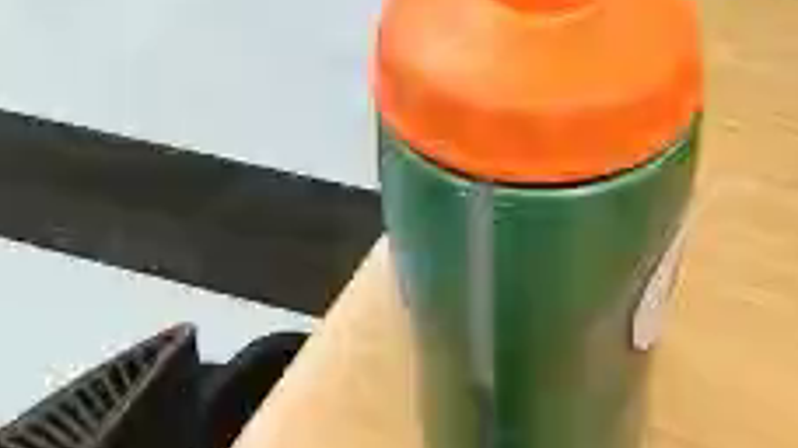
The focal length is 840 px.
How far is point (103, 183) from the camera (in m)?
1.378
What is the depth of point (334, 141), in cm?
145.8
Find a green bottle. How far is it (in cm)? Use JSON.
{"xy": [537, 50], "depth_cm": 15.4}
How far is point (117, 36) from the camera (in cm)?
169.6
